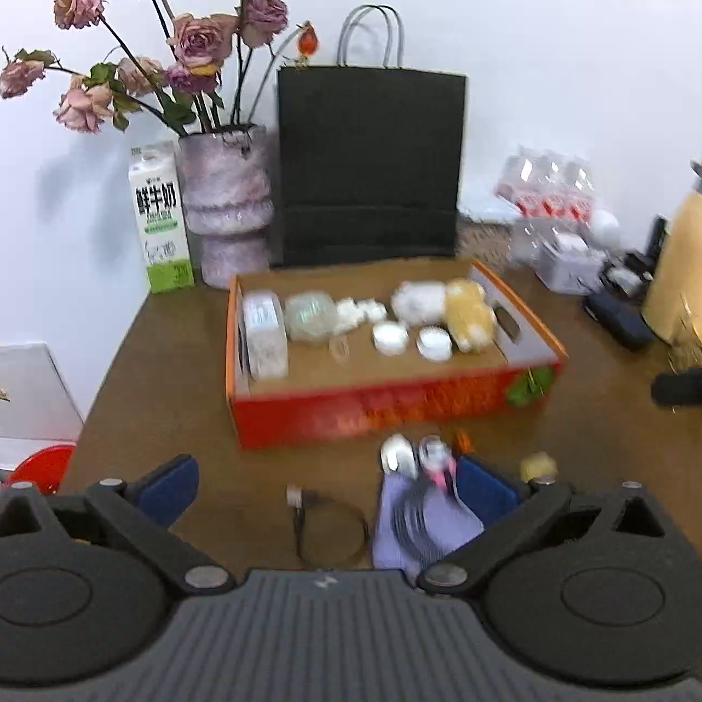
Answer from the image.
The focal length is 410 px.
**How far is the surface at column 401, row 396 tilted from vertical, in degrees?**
3°

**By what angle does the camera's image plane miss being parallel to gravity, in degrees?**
37°

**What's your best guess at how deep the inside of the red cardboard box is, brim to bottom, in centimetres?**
7 centimetres

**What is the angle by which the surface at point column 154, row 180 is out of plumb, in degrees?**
5°

